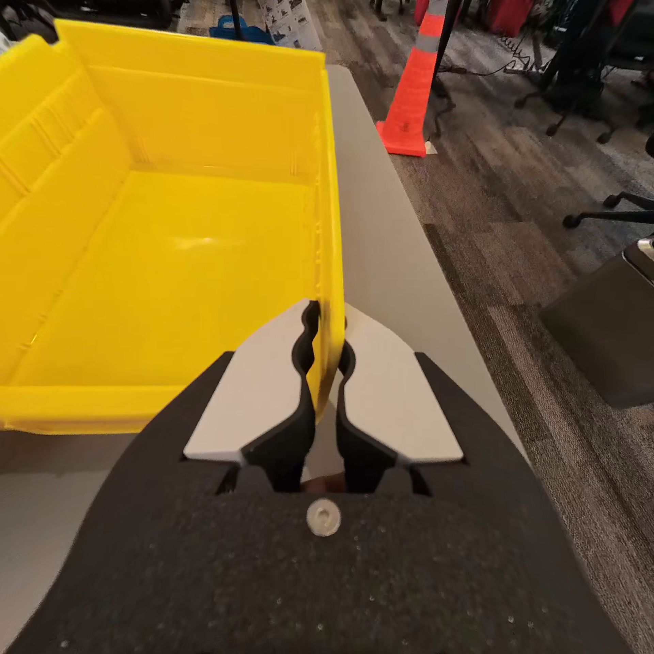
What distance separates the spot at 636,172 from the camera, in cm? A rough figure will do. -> 180cm
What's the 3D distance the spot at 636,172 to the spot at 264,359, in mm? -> 2857mm
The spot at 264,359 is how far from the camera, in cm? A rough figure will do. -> 9cm
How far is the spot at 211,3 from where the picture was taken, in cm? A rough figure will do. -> 269cm
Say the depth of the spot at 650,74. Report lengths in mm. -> 2294mm
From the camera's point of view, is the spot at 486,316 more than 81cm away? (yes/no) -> yes
